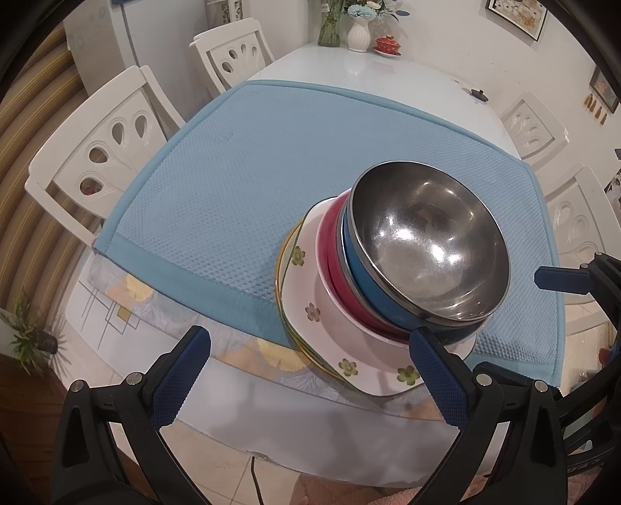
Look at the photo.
Q: For the blue bowl @ (365, 280) and the blue mat @ (241, 175), which is farther from the camera?
A: the blue mat
Q: Point (285, 335) — depth (mm)?
A: 202 mm
Q: What depth would a depth sensor at the camera report for the table @ (408, 74) (mm)?
A: 502 mm
Q: What is the depth value of the steel bowl @ (427, 245) (mm)?
A: 137 mm
Q: Report the depth value at point (235, 195). (in mm)
A: 261 mm
Q: I'm wondering how far the blue bowl @ (365, 280) is from the steel bowl @ (427, 245). (in mm)
A: 60 mm
Q: How much more distant from the viewpoint is point (318, 68) than the flowered square plate @ (311, 311) (mm)?
A: 290 mm
Q: Give the depth of point (463, 287) relative to the camera. (in mm)
A: 120 mm
